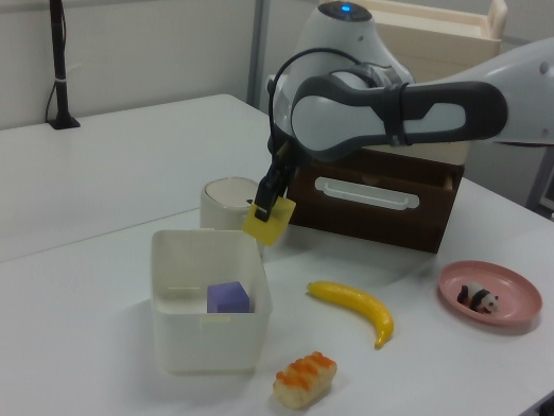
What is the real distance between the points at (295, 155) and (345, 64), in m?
0.162
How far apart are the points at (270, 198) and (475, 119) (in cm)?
37.9
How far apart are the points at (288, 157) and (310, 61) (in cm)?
15.8
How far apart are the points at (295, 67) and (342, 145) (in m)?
0.163
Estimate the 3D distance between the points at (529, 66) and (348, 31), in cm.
23.7
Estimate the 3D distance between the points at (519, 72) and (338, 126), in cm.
19.5
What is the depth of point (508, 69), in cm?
63.8
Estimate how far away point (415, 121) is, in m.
0.684
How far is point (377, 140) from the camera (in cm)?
72.2
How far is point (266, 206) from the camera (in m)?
0.988
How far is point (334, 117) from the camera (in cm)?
73.5
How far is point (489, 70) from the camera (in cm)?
64.7
